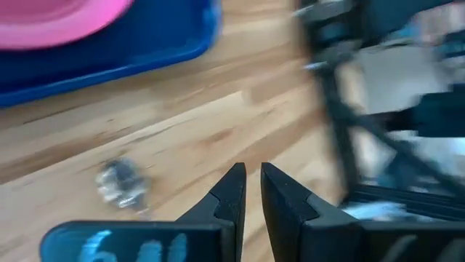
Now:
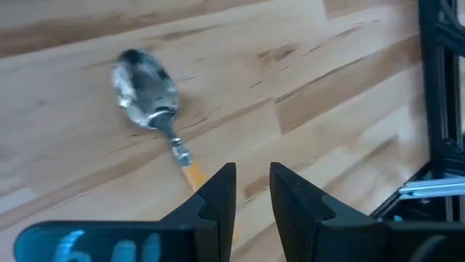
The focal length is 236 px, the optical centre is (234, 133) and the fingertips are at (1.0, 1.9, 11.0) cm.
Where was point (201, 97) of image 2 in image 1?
[162, 177]
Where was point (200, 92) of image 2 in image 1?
[160, 174]
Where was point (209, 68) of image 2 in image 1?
[166, 156]
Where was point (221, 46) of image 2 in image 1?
[173, 140]
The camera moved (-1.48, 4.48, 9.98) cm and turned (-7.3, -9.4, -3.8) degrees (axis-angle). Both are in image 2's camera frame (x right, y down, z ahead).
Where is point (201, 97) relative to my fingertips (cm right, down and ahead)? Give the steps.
Same point in image 1: (162, 177)
Lens distortion: small
Corrected for the turn = (162, 177) rotated by (7.3, 9.4, 3.8) degrees = (202, 142)
Parallax in y = 142 - 97 = 45 px
Pixels from centre = 142 - 133 = 9 px
Depth = (focal length * move down - pixels from centre * move ahead) / parallax = (236 * 4.48 - 9 * 9.98) / 45 = (1057.28 - 89.82) / 45 = 967.46 / 45 = 21.5 cm
Right of the camera = (x - centre x) * depth / focal length = (201 - 234) * 21.5 / 236 = -3.0 cm
Down from the camera = (y - centre y) * depth / focal length = (97 - 133) * 21.5 / 236 = -3.3 cm
Offset = (right, down, depth) - fingertips = (-3.0, -3.3, 21.5) - (1.0, 1.9, 11.0) = (-4.0, -5.2, 10.5) cm
Between the fingers? no
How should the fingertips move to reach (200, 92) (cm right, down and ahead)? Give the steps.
Same point in image 1: (160, 174)
Lens distortion: small
Corrected for the turn = (160, 174) rotated by (7.3, 9.4, 3.8) degrees = (200, 139)
Parallax in y = 139 - 92 = 47 px
Pixels from centre = 139 - 133 = 6 px
Depth = (focal length * move down - pixels from centre * move ahead) / parallax = (236 * 4.48 - 6 * 9.98) / 47 = (1057.28 - 59.88) / 47 = 997.4 / 47 = 21.2 cm
Right of the camera = (x - centre x) * depth / focal length = (200 - 234) * 21.2 / 236 = -3.1 cm
Down from the camera = (y - centre y) * depth / focal length = (92 - 133) * 21.2 / 236 = -3.7 cm
Offset = (right, down, depth) - fingertips = (-3.1, -3.7, 21.2) - (1.0, 1.9, 11.0) = (-4.1, -5.6, 10.2) cm
Between the fingers? no
